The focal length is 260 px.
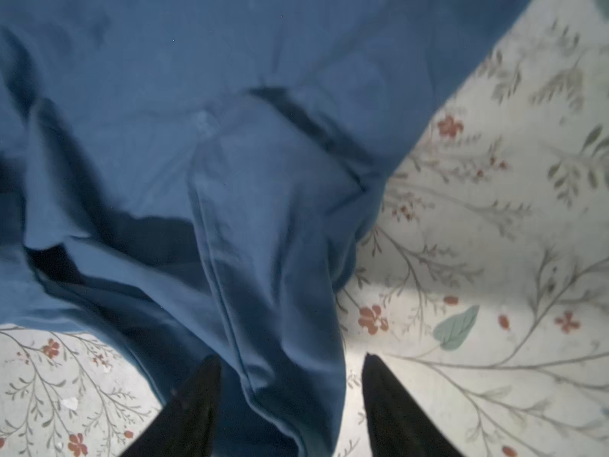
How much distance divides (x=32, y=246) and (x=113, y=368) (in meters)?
0.102

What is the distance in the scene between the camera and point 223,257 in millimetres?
139

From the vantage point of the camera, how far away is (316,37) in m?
0.172

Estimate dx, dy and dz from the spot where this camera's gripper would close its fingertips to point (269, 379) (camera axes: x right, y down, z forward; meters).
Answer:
(-0.012, 0.022, 0.033)

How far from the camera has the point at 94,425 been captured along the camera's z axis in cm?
19.7

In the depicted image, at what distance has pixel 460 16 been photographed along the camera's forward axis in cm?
15.3

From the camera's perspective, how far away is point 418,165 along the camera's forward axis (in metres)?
0.169

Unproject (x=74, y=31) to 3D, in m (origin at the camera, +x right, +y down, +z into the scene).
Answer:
(-0.178, -0.143, 0.187)

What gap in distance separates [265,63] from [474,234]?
17.4cm

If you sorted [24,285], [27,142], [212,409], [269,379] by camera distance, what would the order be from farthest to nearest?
[27,142] → [24,285] → [269,379] → [212,409]

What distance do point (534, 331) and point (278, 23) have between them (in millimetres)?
246

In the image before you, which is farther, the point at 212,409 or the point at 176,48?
the point at 176,48

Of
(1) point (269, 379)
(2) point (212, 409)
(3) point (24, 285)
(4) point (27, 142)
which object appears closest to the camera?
(2) point (212, 409)

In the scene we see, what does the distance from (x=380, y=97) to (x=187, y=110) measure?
5.27 inches

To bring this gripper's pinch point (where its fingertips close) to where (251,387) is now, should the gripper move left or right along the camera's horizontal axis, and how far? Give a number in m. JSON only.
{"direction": "left", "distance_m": 0.021}

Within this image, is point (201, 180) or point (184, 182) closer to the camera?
point (201, 180)

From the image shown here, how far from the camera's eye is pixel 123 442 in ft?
0.635

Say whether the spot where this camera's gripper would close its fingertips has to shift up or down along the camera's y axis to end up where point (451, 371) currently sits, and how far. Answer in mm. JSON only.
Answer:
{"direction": "down", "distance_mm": 35}

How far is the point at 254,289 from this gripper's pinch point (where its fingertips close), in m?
0.052

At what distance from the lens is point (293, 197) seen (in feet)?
0.448

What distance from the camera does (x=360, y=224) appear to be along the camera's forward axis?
0.485 feet

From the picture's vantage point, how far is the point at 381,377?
8.0 centimetres

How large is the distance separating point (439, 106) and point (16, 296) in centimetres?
29.3

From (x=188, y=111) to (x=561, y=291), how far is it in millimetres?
263

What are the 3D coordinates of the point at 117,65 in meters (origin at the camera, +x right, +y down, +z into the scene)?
(-0.147, -0.120, 0.192)

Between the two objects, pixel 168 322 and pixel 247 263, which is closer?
pixel 247 263

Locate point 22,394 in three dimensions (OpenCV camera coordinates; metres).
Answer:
(-0.236, 0.130, 0.207)
